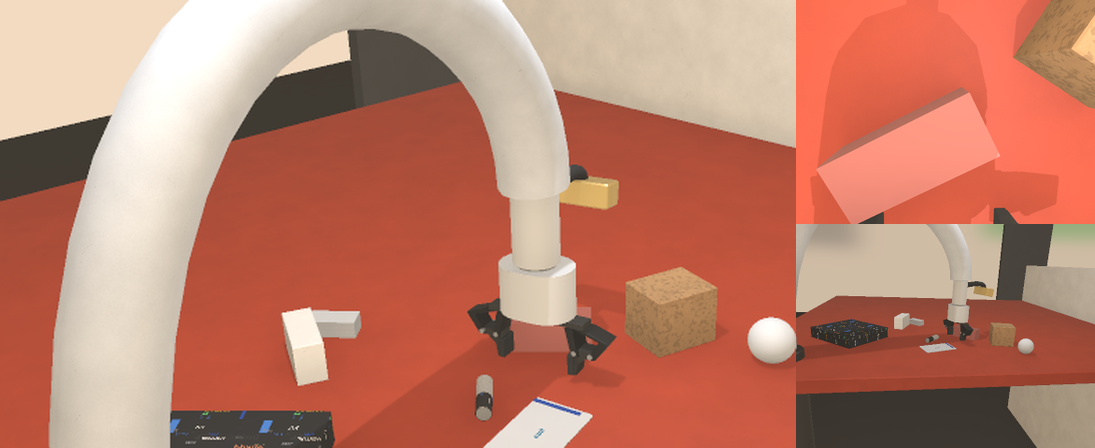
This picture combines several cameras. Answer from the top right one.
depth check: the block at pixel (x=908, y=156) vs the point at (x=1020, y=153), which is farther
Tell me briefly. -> the point at (x=1020, y=153)
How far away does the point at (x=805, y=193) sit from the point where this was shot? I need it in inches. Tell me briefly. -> Maybe 5 in.
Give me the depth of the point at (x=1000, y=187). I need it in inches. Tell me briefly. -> Depth: 6 in.
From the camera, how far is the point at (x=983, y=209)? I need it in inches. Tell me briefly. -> 6 in, roughly.
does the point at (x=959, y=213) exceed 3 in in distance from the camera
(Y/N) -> Y
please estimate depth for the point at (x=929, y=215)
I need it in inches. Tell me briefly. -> It's 6 in away.
